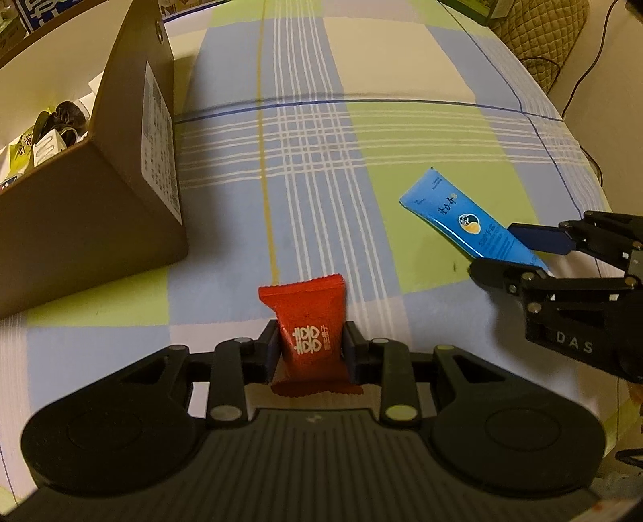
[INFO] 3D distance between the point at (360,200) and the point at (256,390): 14.1 centimeters
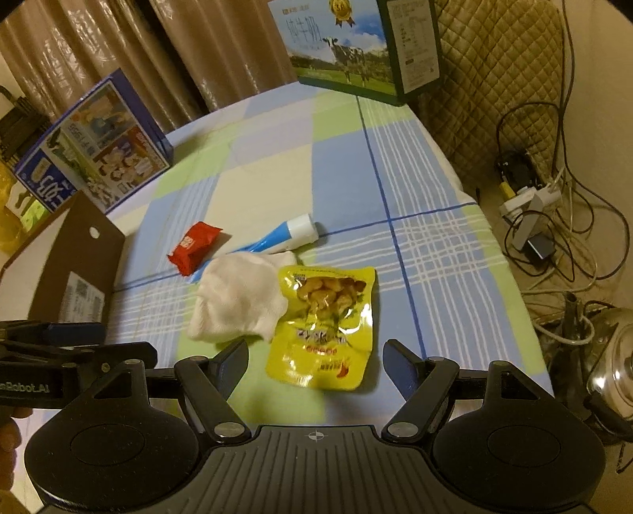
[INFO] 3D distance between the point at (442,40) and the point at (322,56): 24.6 centimeters
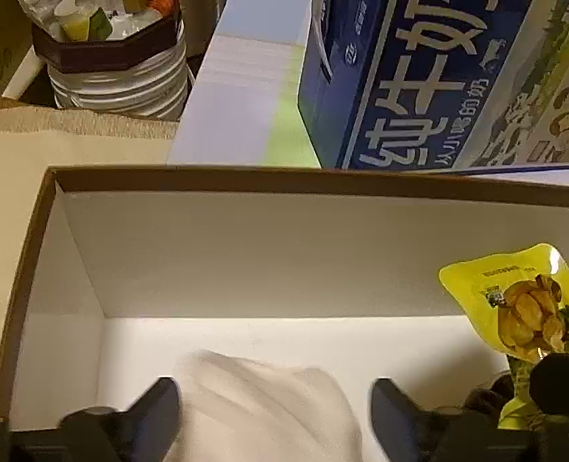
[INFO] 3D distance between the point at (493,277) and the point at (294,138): 23.1 centimeters
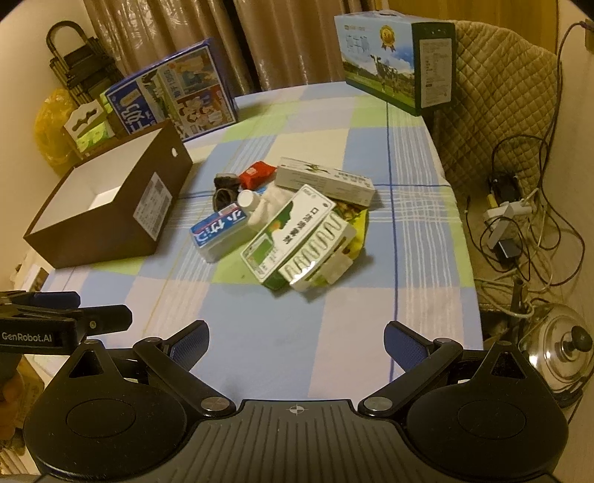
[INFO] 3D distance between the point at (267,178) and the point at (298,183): 11.6 centimeters
